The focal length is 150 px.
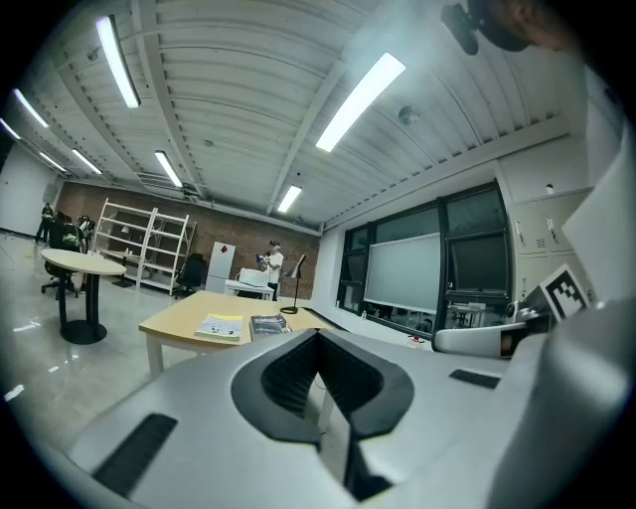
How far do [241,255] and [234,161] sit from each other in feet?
8.449

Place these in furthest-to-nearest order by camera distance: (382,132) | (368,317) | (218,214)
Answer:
(218,214), (368,317), (382,132)

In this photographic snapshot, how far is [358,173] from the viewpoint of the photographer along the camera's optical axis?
2.327 meters

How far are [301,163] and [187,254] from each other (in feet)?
12.435

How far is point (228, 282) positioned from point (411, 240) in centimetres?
324.6

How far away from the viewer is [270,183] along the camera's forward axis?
2998mm

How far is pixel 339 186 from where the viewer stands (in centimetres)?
279.3

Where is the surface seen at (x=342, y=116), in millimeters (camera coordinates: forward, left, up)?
(1103, -235, 1299)

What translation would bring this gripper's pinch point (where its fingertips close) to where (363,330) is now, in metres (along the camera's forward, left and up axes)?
(2.602, -0.897, -1.429)

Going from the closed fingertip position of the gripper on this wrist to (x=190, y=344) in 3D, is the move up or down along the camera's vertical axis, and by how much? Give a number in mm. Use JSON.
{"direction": "down", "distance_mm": 293}

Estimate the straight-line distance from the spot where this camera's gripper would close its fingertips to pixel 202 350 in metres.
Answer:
0.649

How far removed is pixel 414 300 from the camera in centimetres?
216.7

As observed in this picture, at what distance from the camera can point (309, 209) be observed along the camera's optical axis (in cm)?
400.9

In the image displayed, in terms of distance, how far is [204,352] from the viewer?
44.5cm

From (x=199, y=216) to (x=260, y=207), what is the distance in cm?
186.4

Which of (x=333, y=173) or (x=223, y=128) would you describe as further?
(x=333, y=173)

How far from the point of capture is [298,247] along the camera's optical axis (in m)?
4.821

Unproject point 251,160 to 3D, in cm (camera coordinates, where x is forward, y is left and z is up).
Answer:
(230.1, 116.3, 169.4)

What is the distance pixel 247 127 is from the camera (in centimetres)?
160.5

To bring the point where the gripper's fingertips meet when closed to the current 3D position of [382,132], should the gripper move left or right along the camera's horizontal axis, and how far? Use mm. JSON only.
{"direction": "right", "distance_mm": 788}

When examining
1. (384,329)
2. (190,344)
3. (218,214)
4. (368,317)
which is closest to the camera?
(190,344)

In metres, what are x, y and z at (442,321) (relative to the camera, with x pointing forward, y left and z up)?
(1.642, -1.753, -0.928)

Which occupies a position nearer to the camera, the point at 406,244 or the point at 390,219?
the point at 406,244

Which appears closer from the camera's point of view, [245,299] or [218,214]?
[245,299]

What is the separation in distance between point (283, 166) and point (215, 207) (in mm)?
2677

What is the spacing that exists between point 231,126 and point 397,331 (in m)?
3.964

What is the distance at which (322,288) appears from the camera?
169.16 inches
